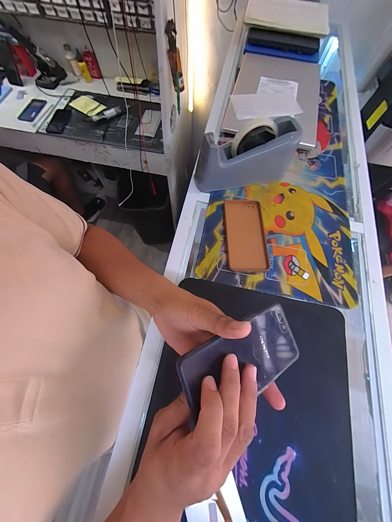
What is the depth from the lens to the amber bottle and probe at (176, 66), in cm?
66.6
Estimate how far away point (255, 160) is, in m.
0.355
